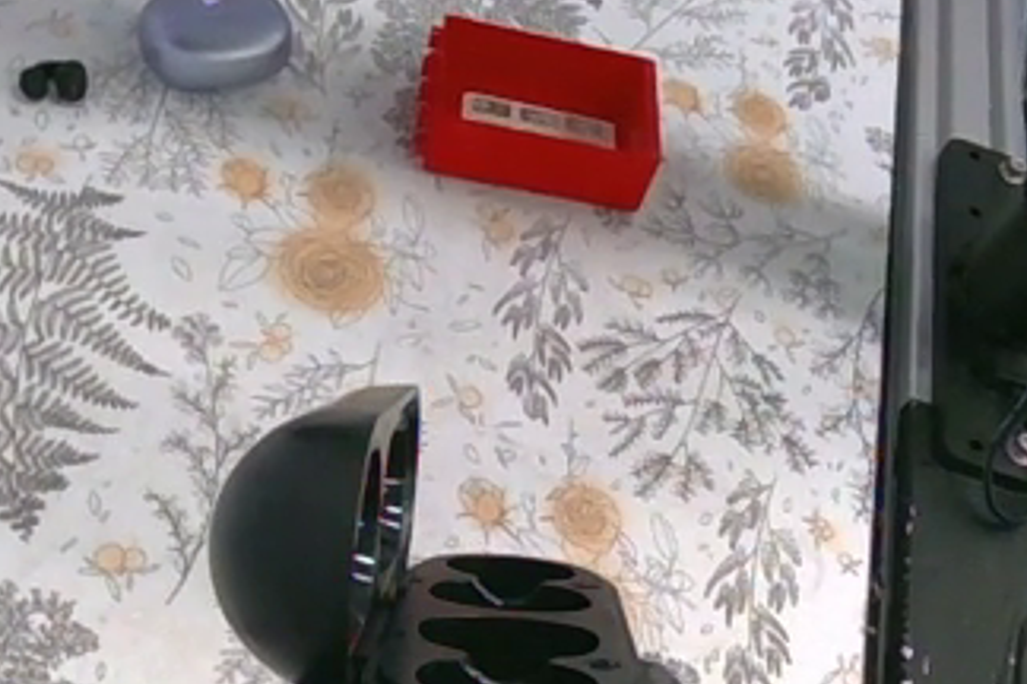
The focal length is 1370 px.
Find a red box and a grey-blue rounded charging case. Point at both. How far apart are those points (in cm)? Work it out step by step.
Red box: at (534, 102), depth ≈ 61.5 cm
Grey-blue rounded charging case: at (217, 33), depth ≈ 55.7 cm
Offset across the image ≈ 13.1 cm
Depth offset = 61.5 - 55.7 = 5.8 cm
Straight-line distance = √(offset across the image² + depth offset²) = √(13.1² + 5.8²) = 14.3 cm
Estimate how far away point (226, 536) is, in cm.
11.3
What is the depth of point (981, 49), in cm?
72.8
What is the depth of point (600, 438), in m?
0.531
